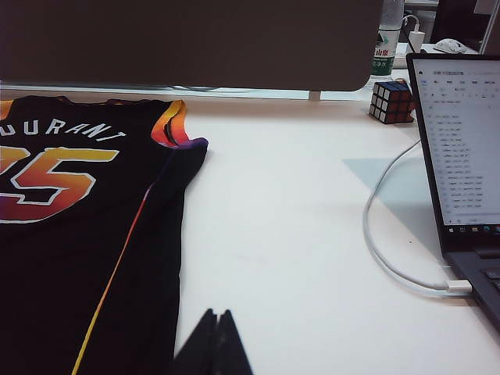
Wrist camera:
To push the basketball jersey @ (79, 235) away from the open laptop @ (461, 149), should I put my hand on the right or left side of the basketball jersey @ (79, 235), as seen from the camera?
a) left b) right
b
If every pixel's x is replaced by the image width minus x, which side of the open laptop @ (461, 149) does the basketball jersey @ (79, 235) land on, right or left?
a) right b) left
a
